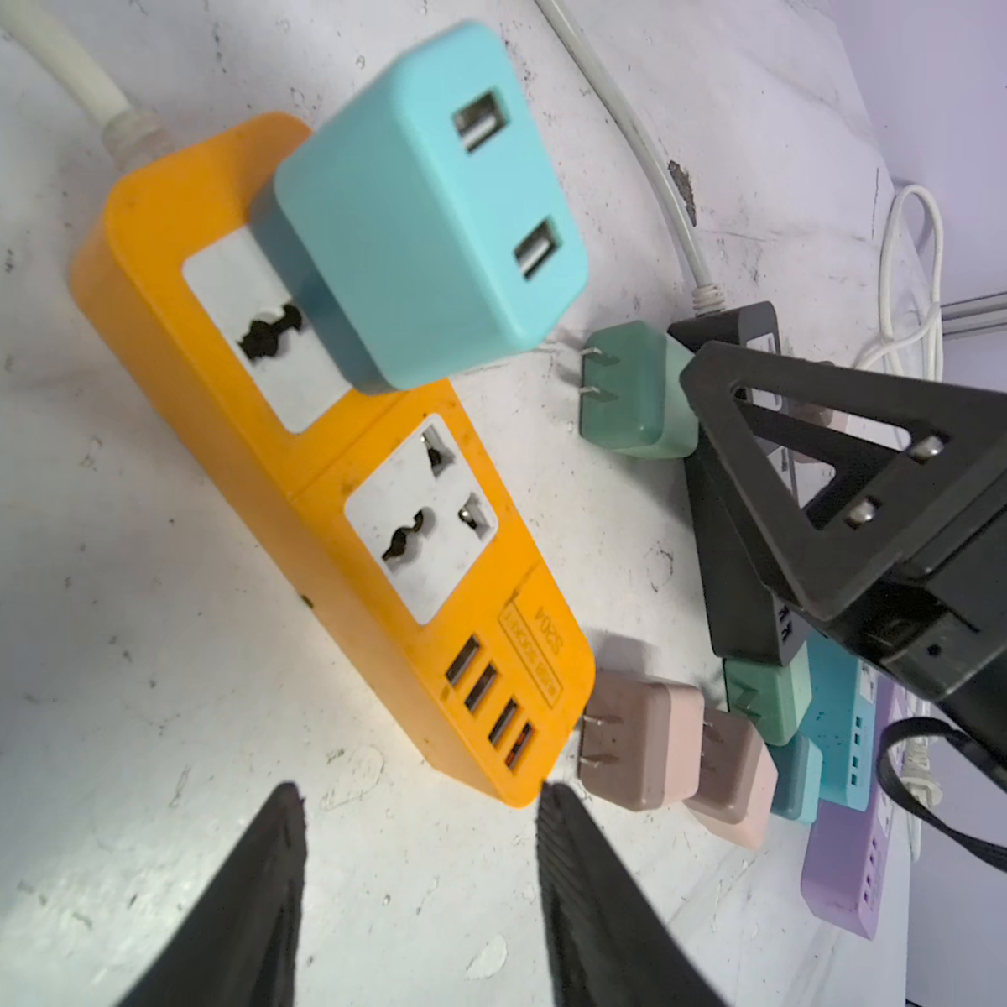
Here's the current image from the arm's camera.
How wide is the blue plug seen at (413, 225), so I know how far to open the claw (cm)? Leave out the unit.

5.2

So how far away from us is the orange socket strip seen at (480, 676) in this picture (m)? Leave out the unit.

0.146

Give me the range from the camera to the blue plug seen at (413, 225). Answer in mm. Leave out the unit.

80

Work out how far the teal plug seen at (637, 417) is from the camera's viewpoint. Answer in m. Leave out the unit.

0.202

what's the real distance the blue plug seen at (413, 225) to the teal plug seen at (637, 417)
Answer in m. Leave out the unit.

0.144

